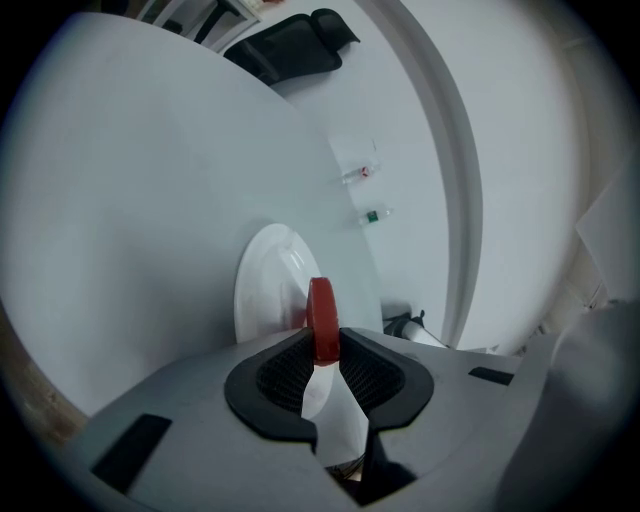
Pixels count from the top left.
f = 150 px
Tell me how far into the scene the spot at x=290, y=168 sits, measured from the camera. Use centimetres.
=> 21
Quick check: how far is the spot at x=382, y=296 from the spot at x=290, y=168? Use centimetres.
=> 122
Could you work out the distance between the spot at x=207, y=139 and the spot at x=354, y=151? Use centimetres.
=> 85
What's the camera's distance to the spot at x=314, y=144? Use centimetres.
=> 41
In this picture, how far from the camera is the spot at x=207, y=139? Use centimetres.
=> 8
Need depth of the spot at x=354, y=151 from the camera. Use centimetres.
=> 73
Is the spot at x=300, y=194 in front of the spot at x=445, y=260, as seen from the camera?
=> Yes
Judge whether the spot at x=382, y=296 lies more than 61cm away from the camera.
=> Yes
